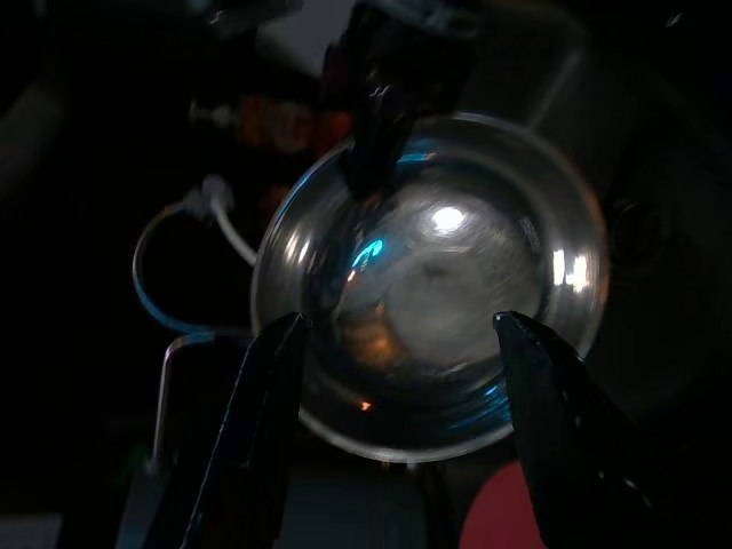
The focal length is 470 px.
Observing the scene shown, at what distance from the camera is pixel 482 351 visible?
0.23 meters

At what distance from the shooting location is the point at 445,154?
232mm

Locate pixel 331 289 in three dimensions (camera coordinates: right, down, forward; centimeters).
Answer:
(-1.9, 1.0, 24.7)

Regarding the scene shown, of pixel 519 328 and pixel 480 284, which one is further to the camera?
pixel 480 284

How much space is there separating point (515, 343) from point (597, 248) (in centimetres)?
14.3

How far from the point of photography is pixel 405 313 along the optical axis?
0.24 meters

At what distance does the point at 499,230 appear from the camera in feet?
0.76

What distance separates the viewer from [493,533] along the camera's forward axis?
0.28 metres

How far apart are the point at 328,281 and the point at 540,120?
0.51 meters

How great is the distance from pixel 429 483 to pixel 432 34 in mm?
400

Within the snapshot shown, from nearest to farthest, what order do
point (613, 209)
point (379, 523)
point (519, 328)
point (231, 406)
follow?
point (231, 406)
point (519, 328)
point (379, 523)
point (613, 209)

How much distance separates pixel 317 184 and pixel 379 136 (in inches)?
1.66

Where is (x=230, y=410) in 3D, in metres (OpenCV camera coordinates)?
(-0.021, 0.022, 0.072)

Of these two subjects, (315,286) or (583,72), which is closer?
(315,286)

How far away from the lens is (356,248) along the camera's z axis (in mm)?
247

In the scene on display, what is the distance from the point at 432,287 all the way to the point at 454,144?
72 millimetres

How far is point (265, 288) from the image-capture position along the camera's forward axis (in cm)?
24.0

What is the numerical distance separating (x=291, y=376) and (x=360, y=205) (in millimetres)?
166

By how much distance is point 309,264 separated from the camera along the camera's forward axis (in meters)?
0.24

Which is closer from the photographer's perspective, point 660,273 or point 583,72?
point 660,273

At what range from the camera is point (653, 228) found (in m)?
0.47

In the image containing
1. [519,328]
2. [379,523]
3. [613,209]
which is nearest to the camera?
[519,328]

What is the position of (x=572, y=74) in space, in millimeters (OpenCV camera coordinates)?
(261, -249, 587)
